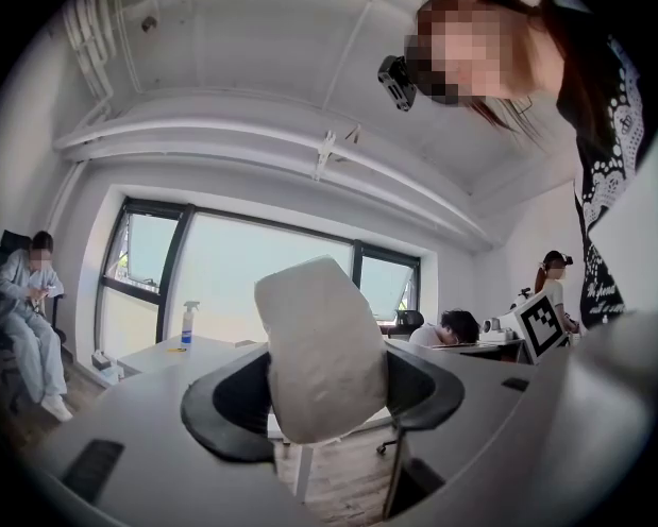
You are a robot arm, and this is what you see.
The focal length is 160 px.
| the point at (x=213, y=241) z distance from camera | 1.23 m. |
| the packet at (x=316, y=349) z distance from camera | 0.08 m. |
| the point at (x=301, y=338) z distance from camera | 0.08 m. |
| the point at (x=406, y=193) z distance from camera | 1.12 m. |
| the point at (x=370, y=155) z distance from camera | 0.84 m. |
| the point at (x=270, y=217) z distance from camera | 1.29 m. |
